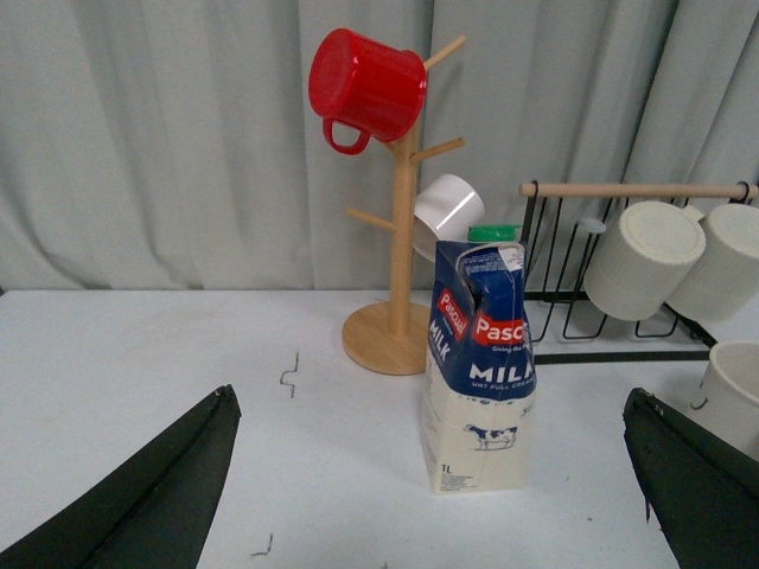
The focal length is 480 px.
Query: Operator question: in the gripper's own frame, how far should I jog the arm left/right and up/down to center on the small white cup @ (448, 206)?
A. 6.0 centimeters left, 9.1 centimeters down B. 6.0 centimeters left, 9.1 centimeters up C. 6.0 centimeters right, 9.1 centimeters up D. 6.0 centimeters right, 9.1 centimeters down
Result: D. 6.0 centimeters right, 9.1 centimeters down
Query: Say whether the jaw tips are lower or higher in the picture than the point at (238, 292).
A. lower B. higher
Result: A. lower
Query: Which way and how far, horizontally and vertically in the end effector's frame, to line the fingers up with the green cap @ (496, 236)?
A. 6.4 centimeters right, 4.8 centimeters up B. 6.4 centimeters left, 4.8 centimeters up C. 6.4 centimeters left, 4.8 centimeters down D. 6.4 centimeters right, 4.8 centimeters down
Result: D. 6.4 centimeters right, 4.8 centimeters down
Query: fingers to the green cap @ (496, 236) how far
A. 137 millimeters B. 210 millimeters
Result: B. 210 millimeters
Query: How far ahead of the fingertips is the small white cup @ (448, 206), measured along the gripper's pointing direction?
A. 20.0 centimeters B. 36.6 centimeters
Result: B. 36.6 centimeters
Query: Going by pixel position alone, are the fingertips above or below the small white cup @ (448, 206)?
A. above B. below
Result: B. below
